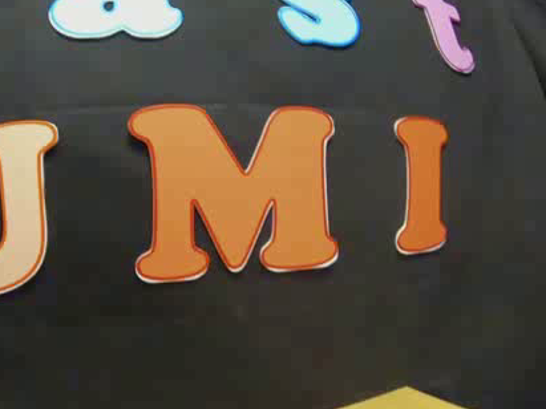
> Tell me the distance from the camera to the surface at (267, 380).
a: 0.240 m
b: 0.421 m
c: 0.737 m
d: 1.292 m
c: 0.737 m
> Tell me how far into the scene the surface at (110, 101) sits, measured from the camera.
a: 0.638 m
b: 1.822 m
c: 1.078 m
a: 0.638 m
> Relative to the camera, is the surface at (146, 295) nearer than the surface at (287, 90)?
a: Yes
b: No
a: Yes
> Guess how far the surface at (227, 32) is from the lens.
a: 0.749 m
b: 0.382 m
a: 0.749 m
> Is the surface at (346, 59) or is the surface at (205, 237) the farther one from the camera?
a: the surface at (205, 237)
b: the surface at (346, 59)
b: the surface at (346, 59)
